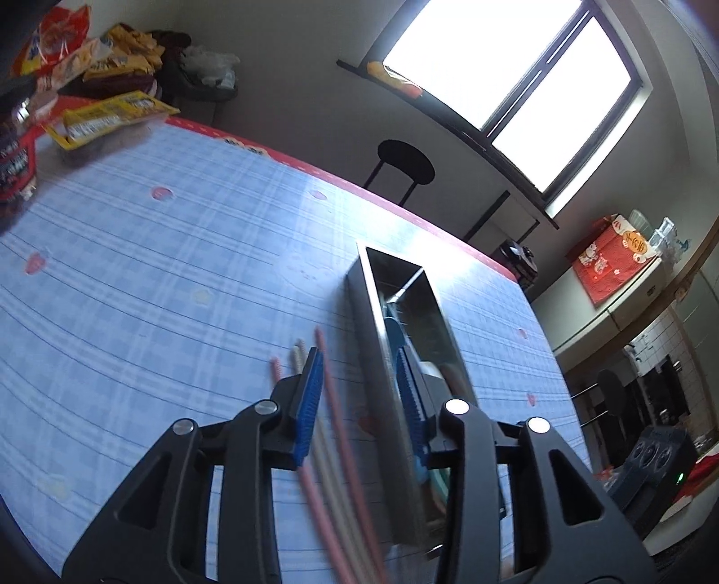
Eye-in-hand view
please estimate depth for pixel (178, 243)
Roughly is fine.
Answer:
Looks like 0.21 metres.
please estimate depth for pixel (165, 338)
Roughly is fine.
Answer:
Looks like 0.16 metres.
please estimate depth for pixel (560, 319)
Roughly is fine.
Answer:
Looks like 1.46 metres.
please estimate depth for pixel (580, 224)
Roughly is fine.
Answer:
Looks like 1.40 metres.
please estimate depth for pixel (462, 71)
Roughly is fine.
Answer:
Looks like 0.93 metres.
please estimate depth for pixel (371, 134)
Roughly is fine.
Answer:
Looks like 1.04 metres.
